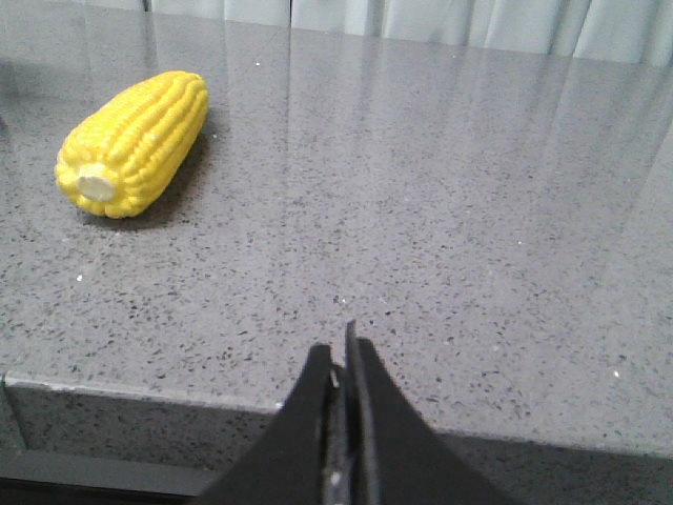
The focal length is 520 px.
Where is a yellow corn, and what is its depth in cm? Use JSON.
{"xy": [120, 158], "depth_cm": 24.8}
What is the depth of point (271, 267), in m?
0.248
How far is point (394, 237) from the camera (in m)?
0.280
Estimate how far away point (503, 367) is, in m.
0.205
